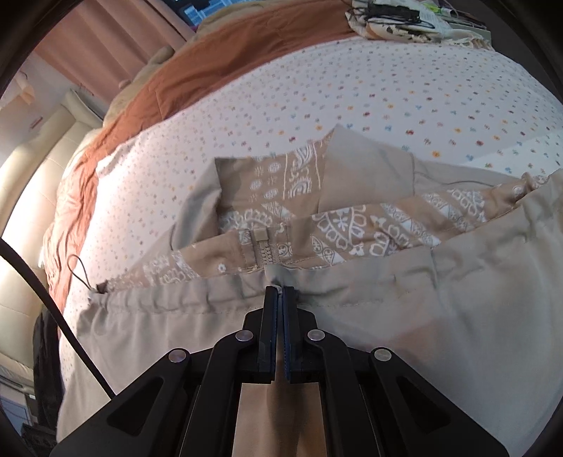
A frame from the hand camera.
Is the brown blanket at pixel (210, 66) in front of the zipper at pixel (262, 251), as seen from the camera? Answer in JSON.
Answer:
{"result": false}
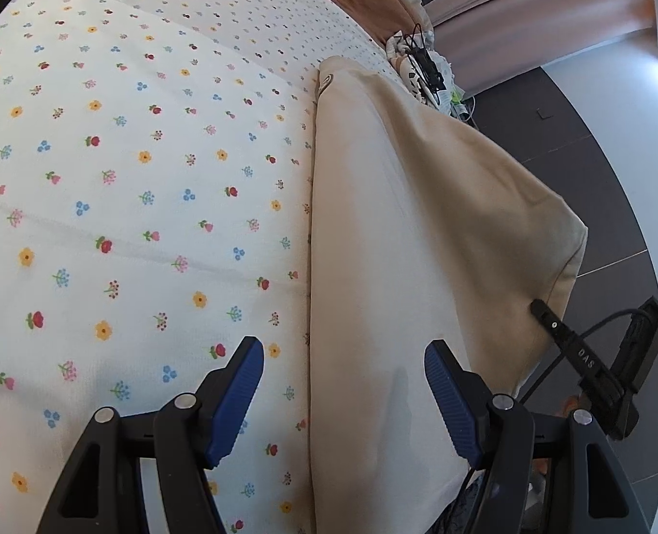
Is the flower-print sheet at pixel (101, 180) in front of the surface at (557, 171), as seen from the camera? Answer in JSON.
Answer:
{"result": true}
